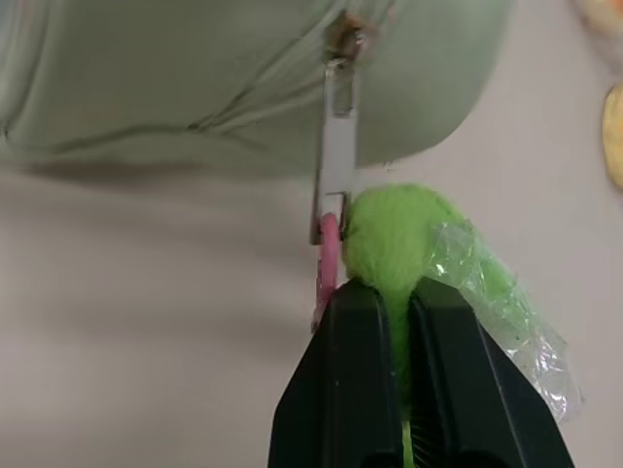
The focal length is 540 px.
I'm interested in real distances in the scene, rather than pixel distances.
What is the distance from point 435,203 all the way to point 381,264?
0.02m

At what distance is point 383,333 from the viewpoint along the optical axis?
7.5 centimetres

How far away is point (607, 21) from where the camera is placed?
40.7 cm

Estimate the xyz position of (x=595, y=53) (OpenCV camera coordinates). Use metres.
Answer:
(0.221, -0.140, 0.410)

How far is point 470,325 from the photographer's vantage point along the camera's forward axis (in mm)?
76

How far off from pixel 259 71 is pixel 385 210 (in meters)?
0.04

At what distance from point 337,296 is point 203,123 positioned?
0.181ft

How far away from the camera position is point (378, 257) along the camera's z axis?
0.09 m

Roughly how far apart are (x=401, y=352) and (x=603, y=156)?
1.345 ft

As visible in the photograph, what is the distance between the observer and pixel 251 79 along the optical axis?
0.348 ft

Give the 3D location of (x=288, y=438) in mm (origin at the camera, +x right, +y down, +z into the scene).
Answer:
(-3, 24, 65)

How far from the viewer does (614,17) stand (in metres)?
0.41

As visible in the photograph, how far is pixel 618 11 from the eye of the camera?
410mm

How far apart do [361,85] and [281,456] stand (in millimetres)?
72

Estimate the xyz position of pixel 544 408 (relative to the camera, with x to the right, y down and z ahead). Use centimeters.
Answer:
(2.9, 2.2, 6.7)

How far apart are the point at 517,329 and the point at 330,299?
0.05 m

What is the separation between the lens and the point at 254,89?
108 mm

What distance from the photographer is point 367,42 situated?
0.329 ft
